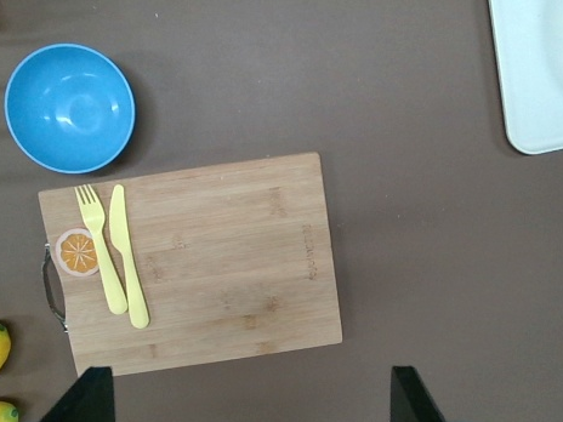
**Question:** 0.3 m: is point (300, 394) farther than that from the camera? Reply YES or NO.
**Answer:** YES

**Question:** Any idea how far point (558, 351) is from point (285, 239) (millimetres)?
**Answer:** It's about 391 mm.

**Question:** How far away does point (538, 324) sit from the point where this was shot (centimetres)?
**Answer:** Depth: 60.6 cm.

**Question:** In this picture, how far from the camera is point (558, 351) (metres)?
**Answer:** 0.613 m from the camera.

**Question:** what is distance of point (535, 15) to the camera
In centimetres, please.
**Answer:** I'd say 54.6 cm.

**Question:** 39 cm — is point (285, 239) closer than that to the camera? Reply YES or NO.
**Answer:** NO

